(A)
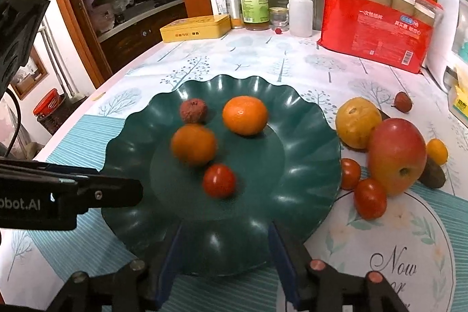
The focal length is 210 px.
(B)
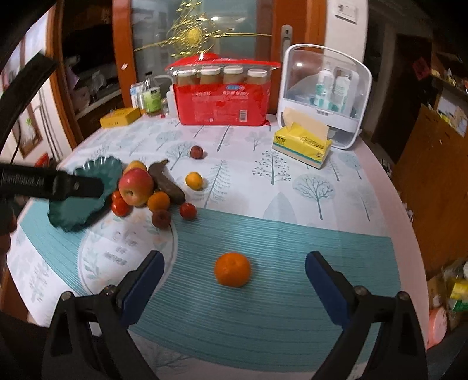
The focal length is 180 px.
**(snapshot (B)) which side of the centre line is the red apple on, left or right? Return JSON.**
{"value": "left"}

